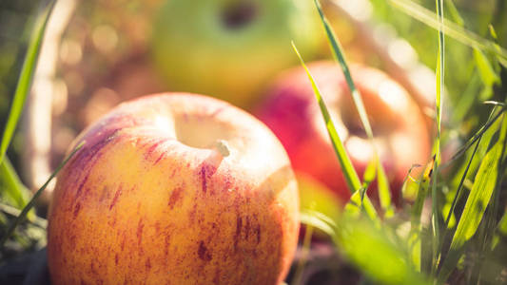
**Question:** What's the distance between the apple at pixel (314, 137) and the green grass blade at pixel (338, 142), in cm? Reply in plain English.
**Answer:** The direct distance between the apple at pixel (314, 137) and the green grass blade at pixel (338, 142) works out to 7.2 cm.

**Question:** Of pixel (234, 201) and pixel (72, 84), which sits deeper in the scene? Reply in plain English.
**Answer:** Of the two, pixel (234, 201) and pixel (72, 84), the farther is pixel (72, 84).

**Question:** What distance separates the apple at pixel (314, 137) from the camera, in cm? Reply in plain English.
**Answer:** The apple at pixel (314, 137) has a depth from the camera of 27.4 cm.

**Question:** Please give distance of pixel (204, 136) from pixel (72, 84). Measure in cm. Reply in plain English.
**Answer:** A straight line from pixel (204, 136) to pixel (72, 84) would be 15.0 cm long.

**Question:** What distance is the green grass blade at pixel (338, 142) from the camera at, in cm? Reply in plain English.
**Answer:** Seen from the camera, the green grass blade at pixel (338, 142) lies at a depth of 20.2 cm.

